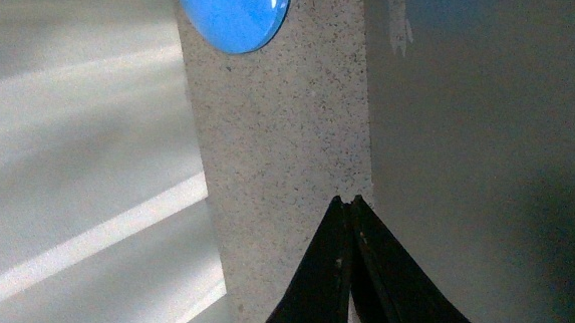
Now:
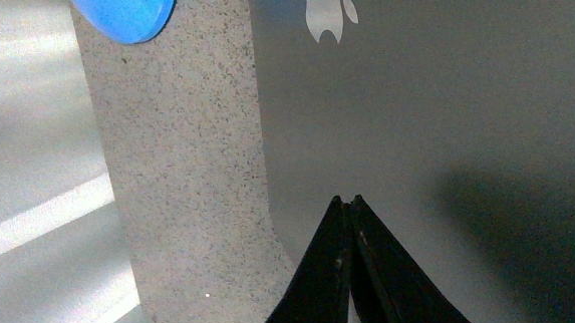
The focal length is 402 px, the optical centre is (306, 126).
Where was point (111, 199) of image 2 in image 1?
[206, 195]
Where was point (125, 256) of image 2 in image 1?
[216, 249]
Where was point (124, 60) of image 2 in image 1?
[229, 68]
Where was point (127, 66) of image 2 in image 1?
[232, 74]
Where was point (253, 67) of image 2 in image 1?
[361, 72]
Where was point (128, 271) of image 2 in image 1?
[218, 263]
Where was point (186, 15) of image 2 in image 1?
[295, 27]
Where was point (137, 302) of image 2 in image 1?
[224, 292]
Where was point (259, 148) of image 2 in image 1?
[363, 146]
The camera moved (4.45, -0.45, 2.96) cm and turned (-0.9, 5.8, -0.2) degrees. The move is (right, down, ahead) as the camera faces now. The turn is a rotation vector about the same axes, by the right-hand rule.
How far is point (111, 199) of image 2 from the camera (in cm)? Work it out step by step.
In image 1: (206, 195)
Lens distortion: small
Without the rotation = (206, 195) rotated by (0.9, -5.8, 0.2) degrees = (162, 190)
Parallax in x = 162 - 111 = 51 px
Pixels from centre = 162 - 306 = -144 px
Depth = (focal length * move right - pixels from centre * move ahead) / parallax = (402 * 4.45 - (-144) * 2.96) / 51 = (1788.9 - (-426.24)) / 51 = 2215.14 / 51 = 43.4 cm
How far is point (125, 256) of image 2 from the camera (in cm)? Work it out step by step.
In image 1: (216, 249)
Lens distortion: small
Without the rotation = (216, 249) rotated by (0.9, -5.8, 0.2) degrees = (172, 245)
Parallax in x = 172 - 125 = 47 px
Pixels from centre = 172 - 306 = -134 px
Depth = (focal length * move right - pixels from centre * move ahead) / parallax = (402 * 4.45 - (-134) * 2.96) / 47 = (1788.9 - (-396.64)) / 47 = 2185.54 / 47 = 46.5 cm
